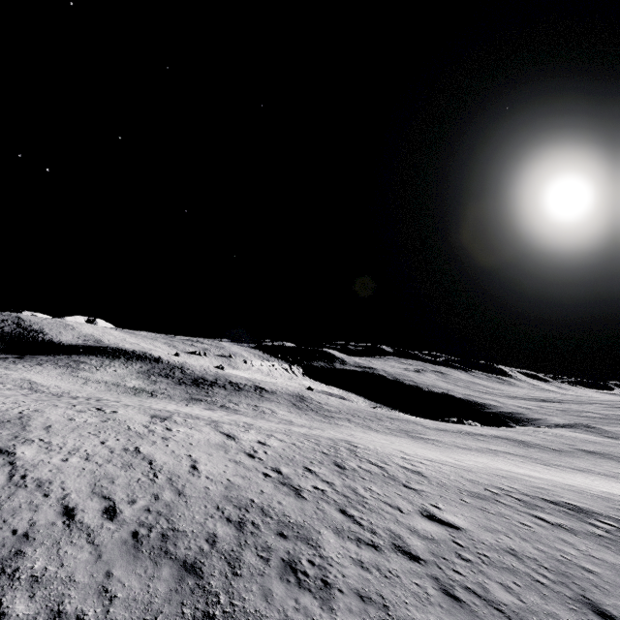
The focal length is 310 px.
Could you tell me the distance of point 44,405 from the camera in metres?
19.7

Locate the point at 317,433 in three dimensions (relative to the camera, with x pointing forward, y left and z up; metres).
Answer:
(28.56, -0.67, -11.38)

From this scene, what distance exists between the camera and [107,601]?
6.25 meters

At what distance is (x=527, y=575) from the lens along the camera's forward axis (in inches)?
360

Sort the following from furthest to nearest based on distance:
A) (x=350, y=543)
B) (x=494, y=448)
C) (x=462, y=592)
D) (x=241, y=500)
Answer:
(x=494, y=448) > (x=241, y=500) > (x=350, y=543) > (x=462, y=592)

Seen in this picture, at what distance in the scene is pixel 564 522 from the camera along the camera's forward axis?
43.9ft

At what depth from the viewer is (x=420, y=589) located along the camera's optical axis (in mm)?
7941

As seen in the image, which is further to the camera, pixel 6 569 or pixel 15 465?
pixel 15 465

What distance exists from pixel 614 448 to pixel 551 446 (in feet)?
48.8

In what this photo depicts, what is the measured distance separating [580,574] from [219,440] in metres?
15.2

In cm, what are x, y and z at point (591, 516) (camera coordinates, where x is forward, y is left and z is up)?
(1463, -1328, -976)

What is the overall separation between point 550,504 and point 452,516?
744 cm

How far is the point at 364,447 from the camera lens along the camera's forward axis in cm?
2339

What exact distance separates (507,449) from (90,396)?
54.5m

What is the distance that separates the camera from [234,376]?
260 feet

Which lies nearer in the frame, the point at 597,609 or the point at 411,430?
the point at 597,609

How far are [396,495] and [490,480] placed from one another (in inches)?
359

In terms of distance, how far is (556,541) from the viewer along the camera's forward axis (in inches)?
452

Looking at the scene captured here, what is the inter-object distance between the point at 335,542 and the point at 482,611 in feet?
12.7

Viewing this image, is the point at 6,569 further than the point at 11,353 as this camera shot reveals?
No

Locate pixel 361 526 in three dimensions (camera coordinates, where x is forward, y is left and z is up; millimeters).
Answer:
(10352, -1731, -7230)

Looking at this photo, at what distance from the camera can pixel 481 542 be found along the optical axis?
10.6 m

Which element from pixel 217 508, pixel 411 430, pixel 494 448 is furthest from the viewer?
pixel 411 430
